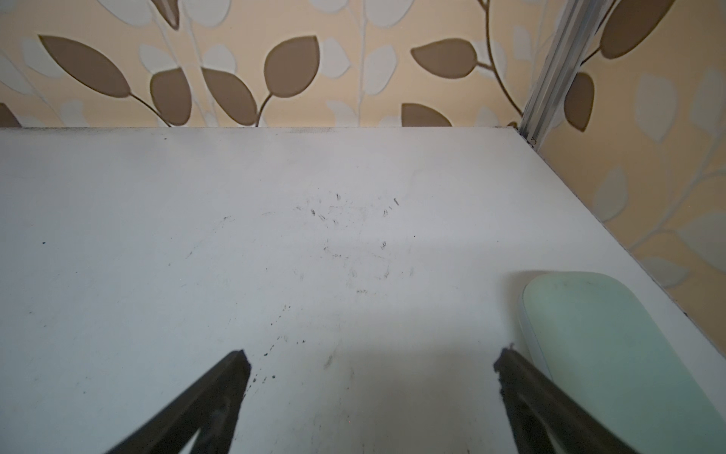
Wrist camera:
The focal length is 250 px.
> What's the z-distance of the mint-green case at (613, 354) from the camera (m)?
0.144 meters
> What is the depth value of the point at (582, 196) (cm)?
38.8 centimeters
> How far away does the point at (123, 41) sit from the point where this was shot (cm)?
39.9 centimeters
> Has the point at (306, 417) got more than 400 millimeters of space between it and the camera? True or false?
False
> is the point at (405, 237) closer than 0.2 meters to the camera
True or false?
False
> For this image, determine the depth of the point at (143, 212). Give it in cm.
29.3 centimeters
